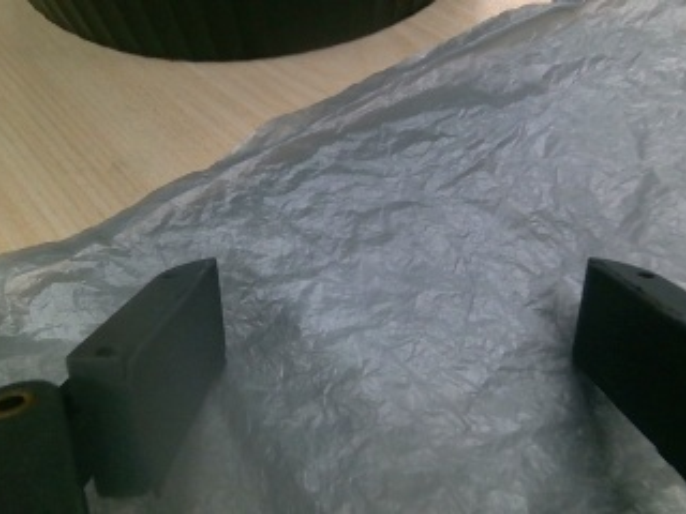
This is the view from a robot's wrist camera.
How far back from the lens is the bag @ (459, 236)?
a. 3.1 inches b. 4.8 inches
b
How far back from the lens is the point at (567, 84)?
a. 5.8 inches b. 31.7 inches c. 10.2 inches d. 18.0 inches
a
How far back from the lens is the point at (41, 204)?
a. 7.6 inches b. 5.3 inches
b
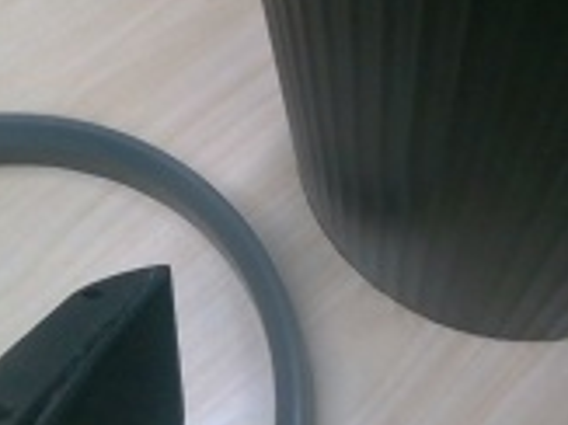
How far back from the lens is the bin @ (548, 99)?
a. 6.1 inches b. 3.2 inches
a
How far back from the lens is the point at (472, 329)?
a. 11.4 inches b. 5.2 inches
a
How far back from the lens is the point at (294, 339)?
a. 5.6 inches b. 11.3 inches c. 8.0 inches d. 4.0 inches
b
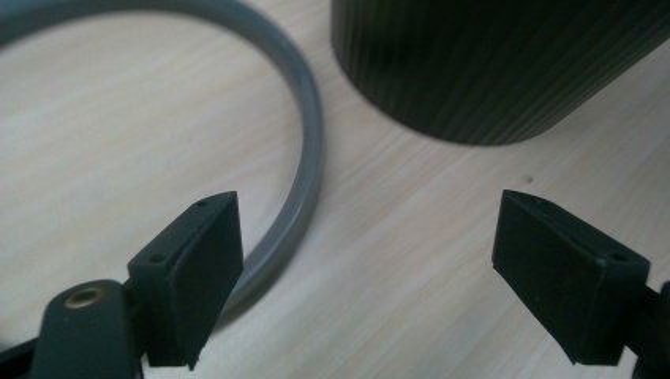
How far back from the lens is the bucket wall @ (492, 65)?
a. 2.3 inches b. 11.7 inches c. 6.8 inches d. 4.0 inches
c
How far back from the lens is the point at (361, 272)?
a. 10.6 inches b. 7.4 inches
b
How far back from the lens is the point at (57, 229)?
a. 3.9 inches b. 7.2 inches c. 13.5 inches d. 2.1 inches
b
